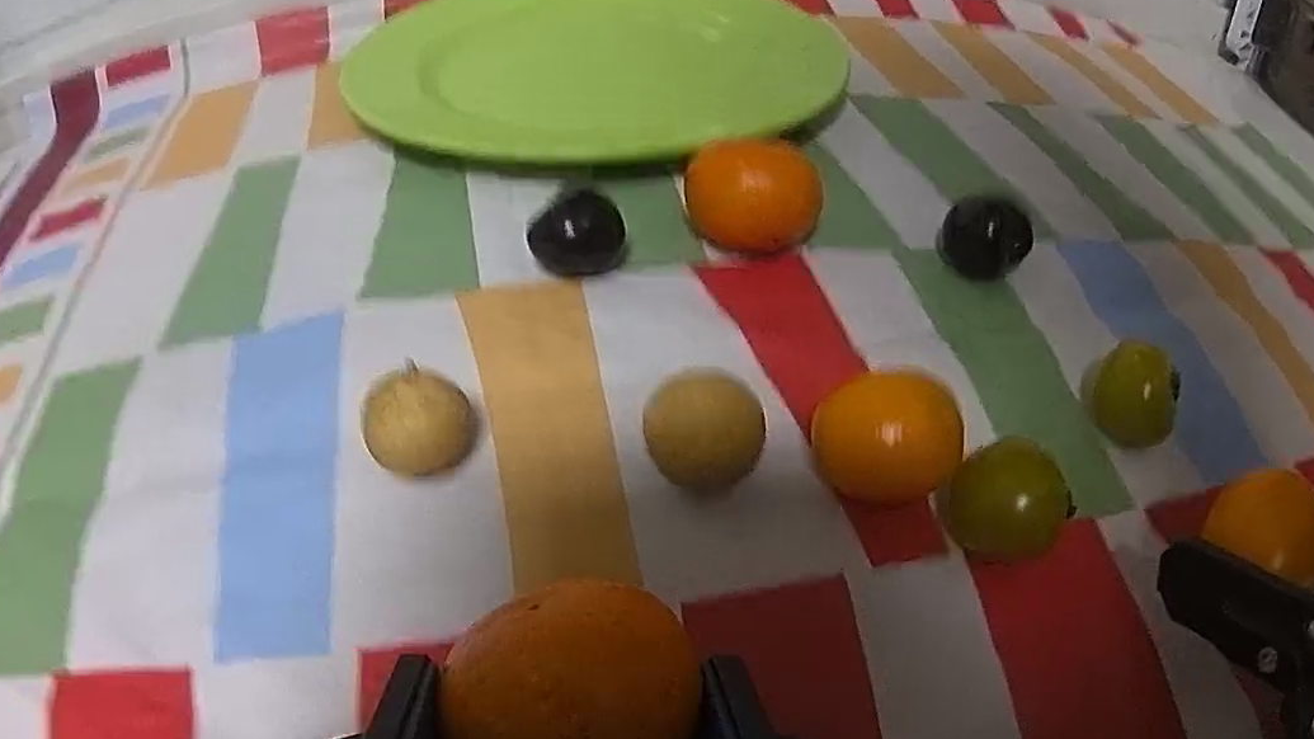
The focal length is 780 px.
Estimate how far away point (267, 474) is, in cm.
18.7
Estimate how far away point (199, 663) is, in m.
0.156
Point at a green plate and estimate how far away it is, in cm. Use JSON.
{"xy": [545, 65], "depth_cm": 31.6}
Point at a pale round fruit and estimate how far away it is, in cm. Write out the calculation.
Pixel: (706, 426)
Edge pixels: (703, 370), (703, 492)
Apparent size = 492 - 370 = 122 px
True size ≈ 2.7 cm
Distance from the camera = focal length × true size / apparent size = 780 × 2.7 / 122 = 17.3 cm
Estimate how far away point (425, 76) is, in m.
0.307
